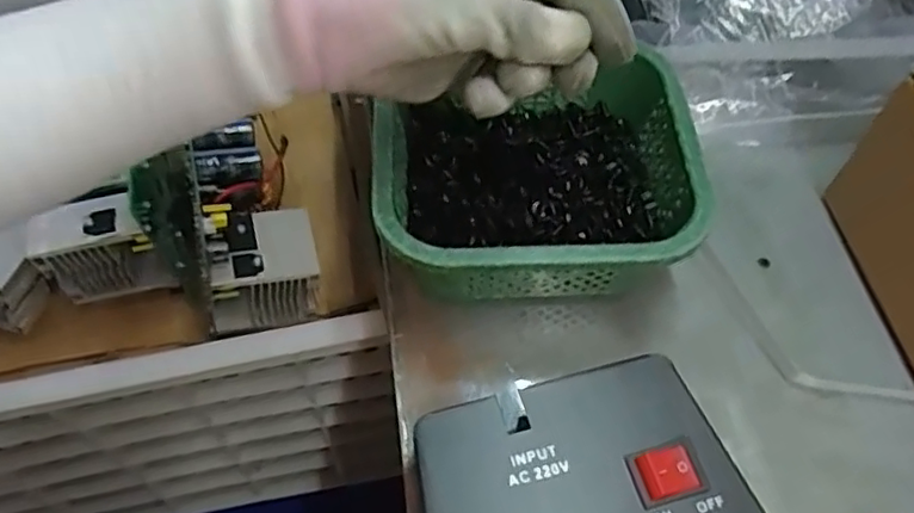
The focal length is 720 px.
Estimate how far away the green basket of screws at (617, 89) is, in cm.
40.4
